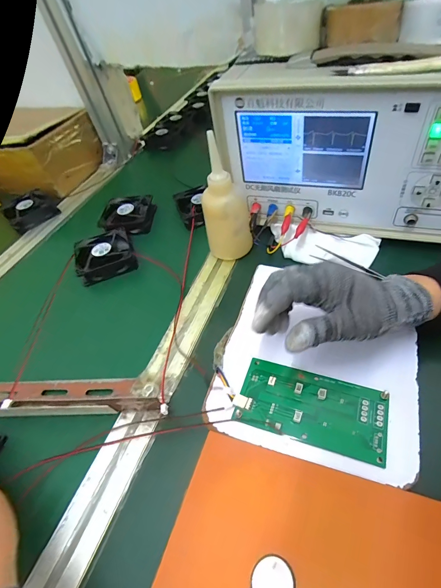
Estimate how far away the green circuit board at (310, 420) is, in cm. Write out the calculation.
Edges: (241, 387), (387, 432)
Actual size ≈ 14.2 cm
Apparent size = √((387 - 241)² + (432 - 387)²) = 153 px
Focal length ≈ 310 px
Distance = focal length · actual size / apparent size = 310 · 14.2 / 153 = 28.8 cm
